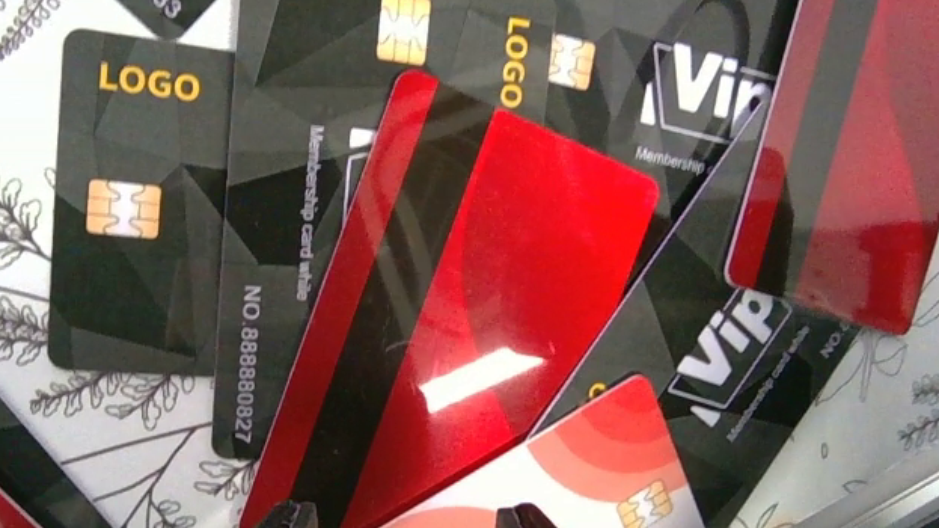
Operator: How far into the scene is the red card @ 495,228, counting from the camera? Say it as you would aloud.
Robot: Twelve centimetres.
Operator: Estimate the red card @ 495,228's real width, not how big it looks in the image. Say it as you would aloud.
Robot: Five centimetres.
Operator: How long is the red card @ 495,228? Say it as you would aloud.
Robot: Eight centimetres.
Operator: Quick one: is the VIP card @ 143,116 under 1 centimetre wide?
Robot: No.
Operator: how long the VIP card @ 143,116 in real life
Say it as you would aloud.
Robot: Five centimetres.
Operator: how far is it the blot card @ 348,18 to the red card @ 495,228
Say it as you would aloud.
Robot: Four centimetres.
